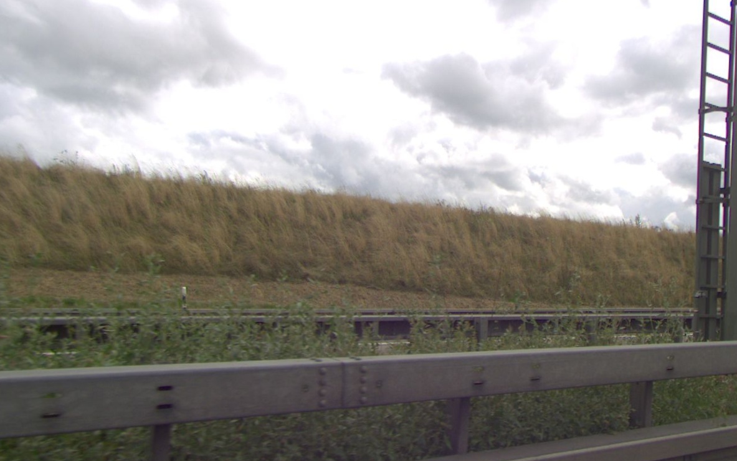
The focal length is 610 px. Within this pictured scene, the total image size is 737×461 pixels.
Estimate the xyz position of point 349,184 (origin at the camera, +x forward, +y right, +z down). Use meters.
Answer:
(32.20, -0.92, -2.23)

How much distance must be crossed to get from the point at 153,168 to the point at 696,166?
25199mm

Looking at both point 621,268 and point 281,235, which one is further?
point 621,268

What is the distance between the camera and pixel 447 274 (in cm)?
2783

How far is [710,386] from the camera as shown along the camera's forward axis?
424 centimetres

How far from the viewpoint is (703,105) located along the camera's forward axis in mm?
5858

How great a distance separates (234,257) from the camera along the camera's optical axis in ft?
77.7

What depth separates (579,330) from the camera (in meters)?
5.79

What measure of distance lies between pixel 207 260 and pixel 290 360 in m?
21.2

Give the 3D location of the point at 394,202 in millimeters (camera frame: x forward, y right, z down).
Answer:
(32724, 1371, -1377)

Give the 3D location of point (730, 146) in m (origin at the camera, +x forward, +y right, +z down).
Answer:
(5.52, 3.32, -0.74)

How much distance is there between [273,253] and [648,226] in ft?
92.2

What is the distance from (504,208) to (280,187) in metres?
14.2

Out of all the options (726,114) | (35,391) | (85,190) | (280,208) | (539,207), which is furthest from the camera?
(539,207)

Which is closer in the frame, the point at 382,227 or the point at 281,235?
the point at 281,235

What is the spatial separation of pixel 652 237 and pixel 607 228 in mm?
4640

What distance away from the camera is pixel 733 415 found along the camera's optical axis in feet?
12.2

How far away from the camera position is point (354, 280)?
82.9ft

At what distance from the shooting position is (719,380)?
3.80 metres

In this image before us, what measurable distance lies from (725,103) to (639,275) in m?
31.8

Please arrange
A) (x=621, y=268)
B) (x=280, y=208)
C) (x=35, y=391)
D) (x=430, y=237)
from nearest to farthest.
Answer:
(x=35, y=391) → (x=280, y=208) → (x=430, y=237) → (x=621, y=268)

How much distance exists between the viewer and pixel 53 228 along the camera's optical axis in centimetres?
2205

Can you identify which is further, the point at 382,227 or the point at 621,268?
the point at 621,268
